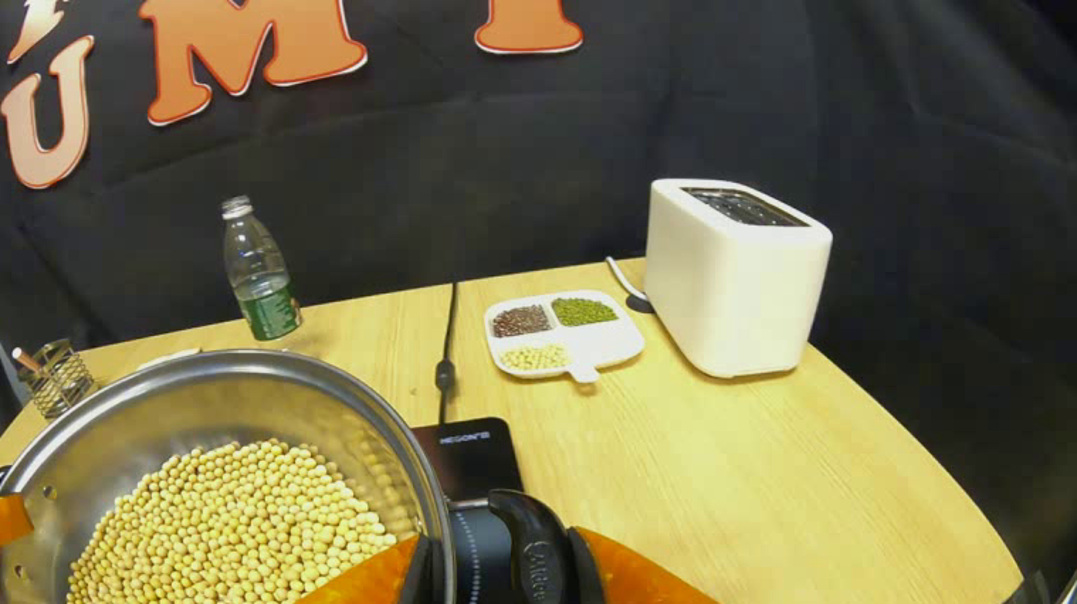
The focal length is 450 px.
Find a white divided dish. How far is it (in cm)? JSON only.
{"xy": [598, 345], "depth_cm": 44.6}
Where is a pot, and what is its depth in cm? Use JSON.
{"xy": [213, 397], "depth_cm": 23.5}
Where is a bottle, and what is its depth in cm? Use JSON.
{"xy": [251, 253], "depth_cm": 41.0}
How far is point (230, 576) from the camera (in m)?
0.171
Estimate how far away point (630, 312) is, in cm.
51.4
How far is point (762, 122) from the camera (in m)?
0.610
